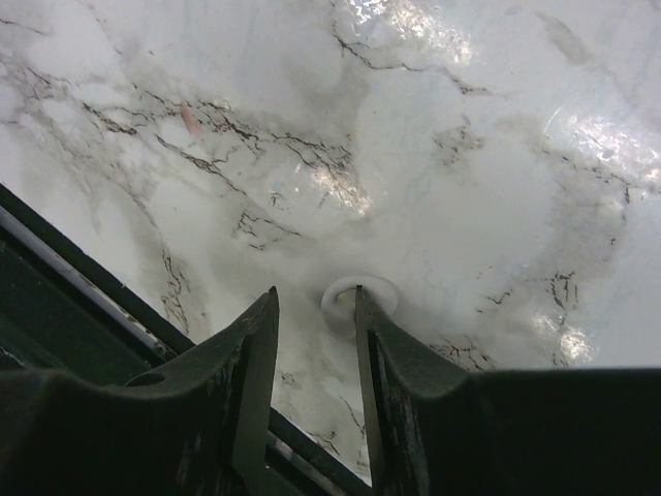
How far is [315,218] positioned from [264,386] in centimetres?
6.7

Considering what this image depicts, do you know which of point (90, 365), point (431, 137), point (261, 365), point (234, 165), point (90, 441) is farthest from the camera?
point (90, 365)

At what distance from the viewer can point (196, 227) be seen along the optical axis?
17.7 cm

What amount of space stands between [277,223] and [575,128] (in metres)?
0.109

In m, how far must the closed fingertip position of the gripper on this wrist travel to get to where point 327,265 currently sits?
0.019

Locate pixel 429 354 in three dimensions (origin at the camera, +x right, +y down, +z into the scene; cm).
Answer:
(2.1, 2.3, 8.8)

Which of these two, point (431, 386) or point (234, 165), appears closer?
point (431, 386)

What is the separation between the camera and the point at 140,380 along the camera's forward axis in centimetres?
7.5

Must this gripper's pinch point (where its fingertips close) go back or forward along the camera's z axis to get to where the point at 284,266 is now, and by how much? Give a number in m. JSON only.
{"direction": "forward", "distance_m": 0.019}

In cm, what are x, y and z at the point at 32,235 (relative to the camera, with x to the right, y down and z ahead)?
(-16.1, -0.8, 21.5)

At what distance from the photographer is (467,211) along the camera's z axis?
0.459ft

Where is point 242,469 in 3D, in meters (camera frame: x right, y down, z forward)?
(-0.020, 0.048, 0.089)

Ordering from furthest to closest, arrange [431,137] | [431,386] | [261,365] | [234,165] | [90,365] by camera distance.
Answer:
[90,365]
[234,165]
[431,137]
[261,365]
[431,386]

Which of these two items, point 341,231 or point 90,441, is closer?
point 90,441

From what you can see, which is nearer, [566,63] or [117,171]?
[566,63]

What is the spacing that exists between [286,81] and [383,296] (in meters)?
0.088

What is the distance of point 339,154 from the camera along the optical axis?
5.86 inches

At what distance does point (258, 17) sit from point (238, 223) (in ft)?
0.256

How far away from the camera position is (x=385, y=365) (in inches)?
3.33

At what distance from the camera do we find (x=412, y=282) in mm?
153

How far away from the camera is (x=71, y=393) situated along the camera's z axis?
1.50 inches

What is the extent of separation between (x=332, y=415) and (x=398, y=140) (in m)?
0.122

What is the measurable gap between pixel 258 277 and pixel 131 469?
0.413ft

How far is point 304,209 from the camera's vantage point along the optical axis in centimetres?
15.9

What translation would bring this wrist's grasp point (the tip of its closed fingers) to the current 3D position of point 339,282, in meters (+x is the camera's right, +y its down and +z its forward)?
(0.008, -0.007, 0.013)

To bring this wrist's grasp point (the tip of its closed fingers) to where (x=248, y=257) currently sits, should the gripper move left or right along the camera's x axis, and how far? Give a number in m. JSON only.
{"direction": "left", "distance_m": 0.030}

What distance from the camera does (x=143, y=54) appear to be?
16.3cm
